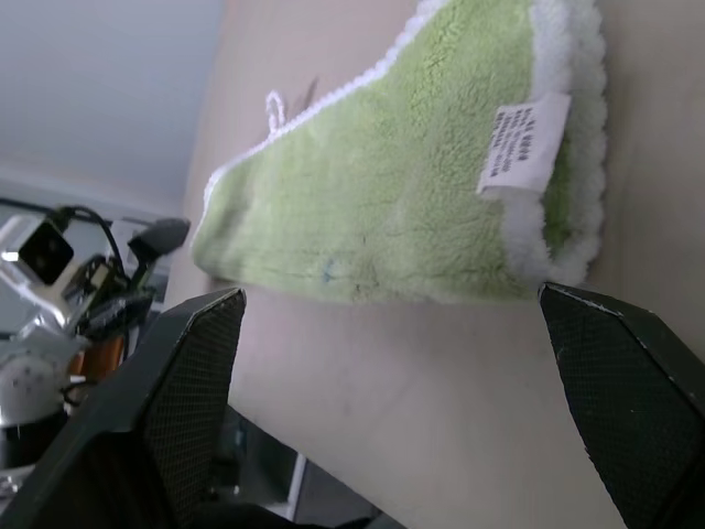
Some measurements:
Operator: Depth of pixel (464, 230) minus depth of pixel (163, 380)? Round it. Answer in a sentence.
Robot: The depth offset of pixel (464, 230) relative to pixel (163, 380) is 2 inches.
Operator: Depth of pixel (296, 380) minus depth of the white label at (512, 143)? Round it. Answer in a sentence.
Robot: The depth offset of pixel (296, 380) relative to the white label at (512, 143) is 5 inches.
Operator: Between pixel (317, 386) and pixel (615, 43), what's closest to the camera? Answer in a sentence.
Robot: Measured from the camera, the closer of pixel (317, 386) and pixel (615, 43) is pixel (615, 43).
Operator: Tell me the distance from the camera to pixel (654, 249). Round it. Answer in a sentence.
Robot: In this image, the depth of pixel (654, 249) is roughly 4 inches.
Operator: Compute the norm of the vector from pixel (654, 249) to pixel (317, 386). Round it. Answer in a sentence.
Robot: The real-world distance between pixel (654, 249) and pixel (317, 386) is approximately 6 inches.
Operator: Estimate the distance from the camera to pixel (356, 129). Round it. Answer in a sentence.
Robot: The camera sees pixel (356, 129) at a depth of 7 inches.
